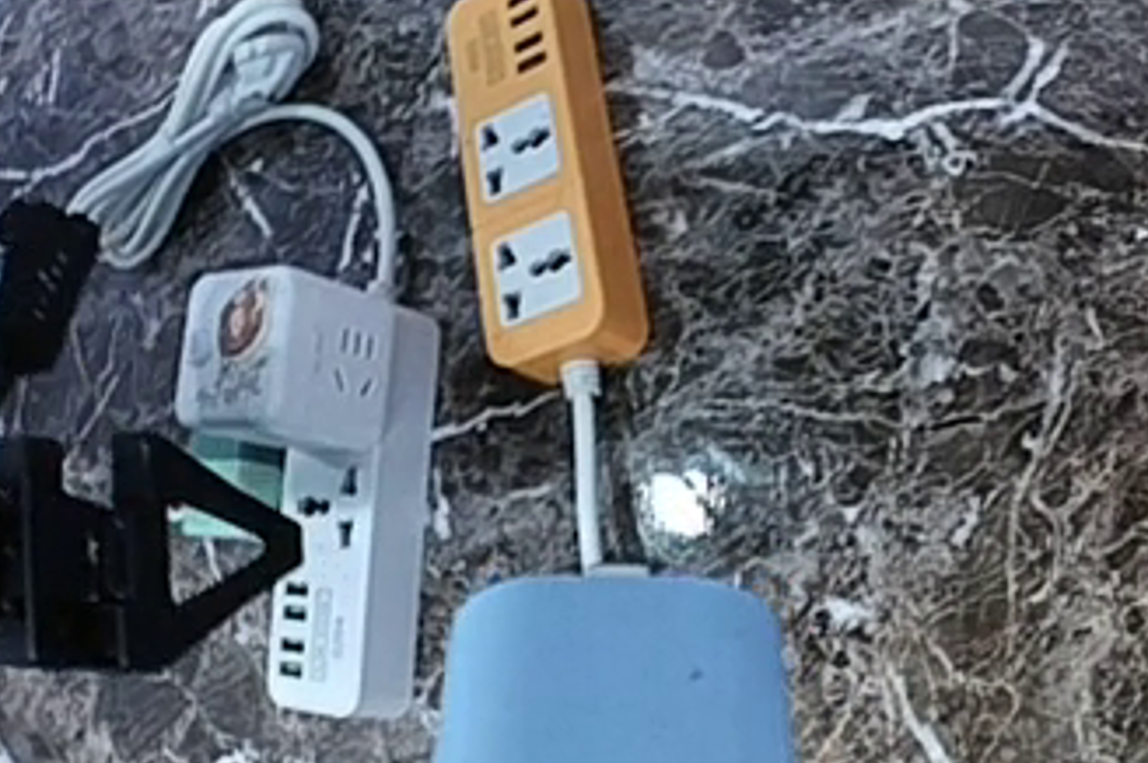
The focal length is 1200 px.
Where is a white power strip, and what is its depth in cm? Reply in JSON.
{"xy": [341, 652], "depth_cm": 41.9}
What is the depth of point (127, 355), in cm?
58.0
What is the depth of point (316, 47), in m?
0.546
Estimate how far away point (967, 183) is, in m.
0.376
